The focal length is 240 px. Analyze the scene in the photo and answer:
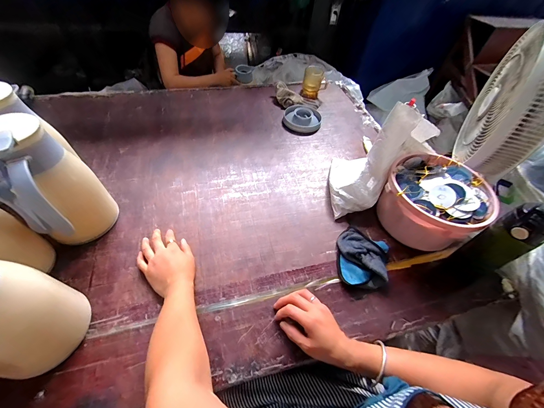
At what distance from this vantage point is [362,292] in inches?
20.35

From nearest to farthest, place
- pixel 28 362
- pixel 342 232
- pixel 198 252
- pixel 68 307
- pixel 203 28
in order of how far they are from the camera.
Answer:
pixel 28 362 < pixel 68 307 < pixel 198 252 < pixel 342 232 < pixel 203 28

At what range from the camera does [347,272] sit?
541mm

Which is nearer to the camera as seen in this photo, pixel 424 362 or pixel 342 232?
pixel 424 362

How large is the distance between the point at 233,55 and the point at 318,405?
251.4 centimetres

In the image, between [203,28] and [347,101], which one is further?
[203,28]

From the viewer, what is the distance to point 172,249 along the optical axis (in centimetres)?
49.5

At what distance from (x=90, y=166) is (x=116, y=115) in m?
0.246

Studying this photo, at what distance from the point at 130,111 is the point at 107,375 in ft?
2.596

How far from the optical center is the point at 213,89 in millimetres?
989

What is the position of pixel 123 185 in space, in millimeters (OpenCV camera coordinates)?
(-399, -49, 657)

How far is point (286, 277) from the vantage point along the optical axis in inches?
20.70

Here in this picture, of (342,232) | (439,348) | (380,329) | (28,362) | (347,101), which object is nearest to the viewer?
(28,362)

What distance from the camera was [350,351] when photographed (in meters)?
0.406

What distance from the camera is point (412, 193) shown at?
542mm

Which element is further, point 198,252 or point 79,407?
point 198,252

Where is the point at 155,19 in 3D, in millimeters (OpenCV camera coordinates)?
(-620, -983, 1307)

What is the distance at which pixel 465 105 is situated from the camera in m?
1.605

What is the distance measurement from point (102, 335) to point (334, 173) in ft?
2.067

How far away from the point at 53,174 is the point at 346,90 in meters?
1.062

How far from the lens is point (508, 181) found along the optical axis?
778 mm

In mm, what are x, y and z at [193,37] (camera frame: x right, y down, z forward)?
(-412, -873, 1281)

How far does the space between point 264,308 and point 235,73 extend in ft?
3.883
